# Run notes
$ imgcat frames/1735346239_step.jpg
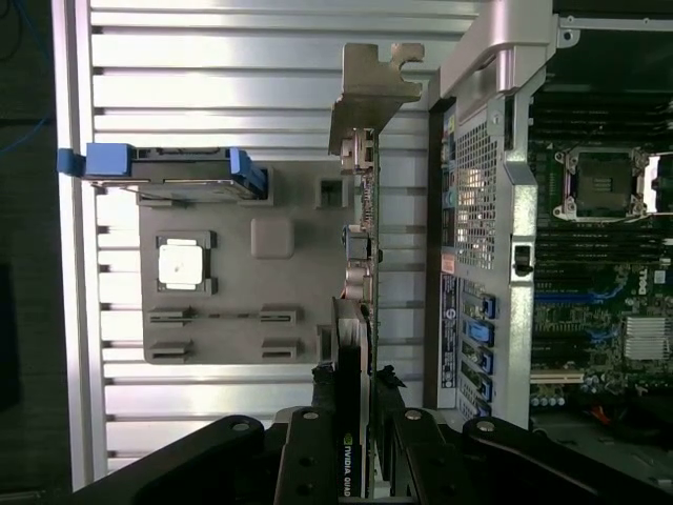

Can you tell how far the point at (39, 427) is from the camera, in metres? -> It's roughly 1.288 meters from the lens.
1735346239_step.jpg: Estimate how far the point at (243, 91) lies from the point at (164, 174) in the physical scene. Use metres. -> I get 0.189 meters.
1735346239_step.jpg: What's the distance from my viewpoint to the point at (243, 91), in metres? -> 0.421 meters from the camera.
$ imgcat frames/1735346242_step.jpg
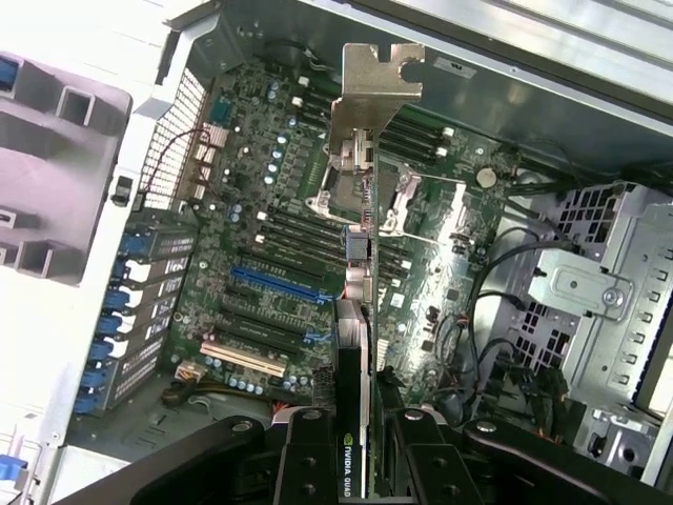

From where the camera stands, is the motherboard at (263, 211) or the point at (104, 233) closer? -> The point at (104, 233), by the look of it.
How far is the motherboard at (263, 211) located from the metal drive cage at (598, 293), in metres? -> About 0.309 meters, straight-line.
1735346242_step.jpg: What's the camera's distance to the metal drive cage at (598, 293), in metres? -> It's 0.345 meters away.
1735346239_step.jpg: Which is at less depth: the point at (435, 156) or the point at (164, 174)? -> Looks like the point at (164, 174).
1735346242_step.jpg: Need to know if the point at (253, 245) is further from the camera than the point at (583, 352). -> Yep.
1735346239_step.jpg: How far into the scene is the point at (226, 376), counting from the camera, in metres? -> 0.438 meters from the camera.
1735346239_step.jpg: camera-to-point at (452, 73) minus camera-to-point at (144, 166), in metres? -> Roughly 0.071 meters farther from the camera.
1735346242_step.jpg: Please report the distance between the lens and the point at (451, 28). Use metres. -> Depth: 0.260 meters.
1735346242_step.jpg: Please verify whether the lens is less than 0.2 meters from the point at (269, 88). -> Nope.
